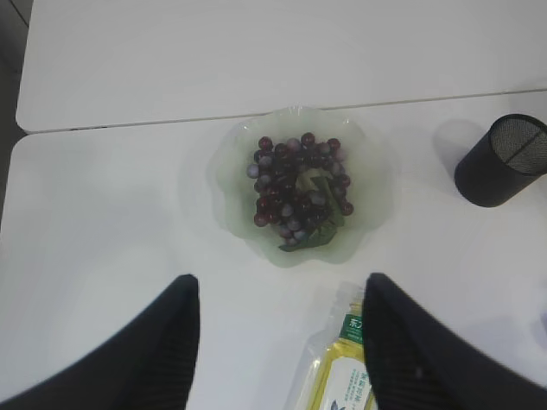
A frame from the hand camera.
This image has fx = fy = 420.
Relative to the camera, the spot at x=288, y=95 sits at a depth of 25.4 inches.
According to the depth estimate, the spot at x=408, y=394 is 3.4 inches from the camera.
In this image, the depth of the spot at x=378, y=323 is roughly 4.1 inches.
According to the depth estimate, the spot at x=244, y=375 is 19.6 inches from the camera.
